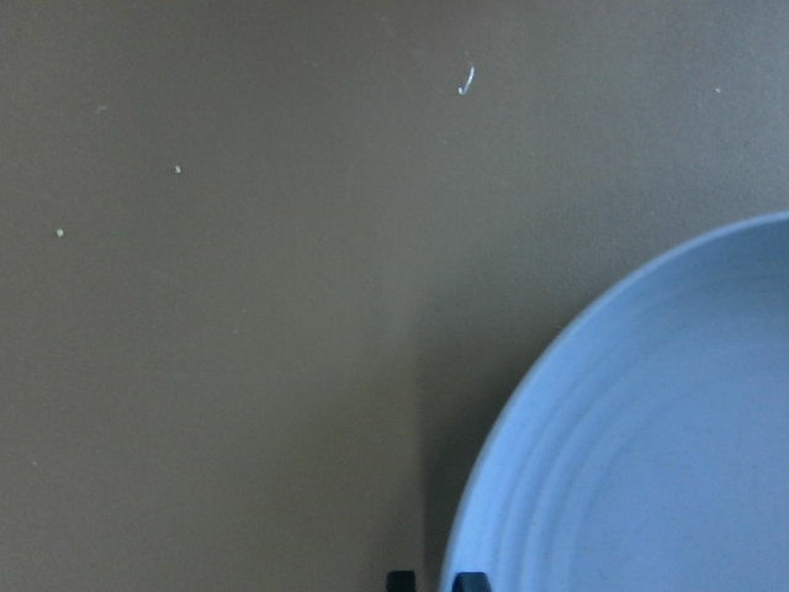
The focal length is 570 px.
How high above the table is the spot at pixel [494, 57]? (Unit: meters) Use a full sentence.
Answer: Measured up from the table, the spot at pixel [494, 57] is at 0.000 m.
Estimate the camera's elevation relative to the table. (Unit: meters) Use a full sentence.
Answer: The lens's height over the table is 0.173 m.
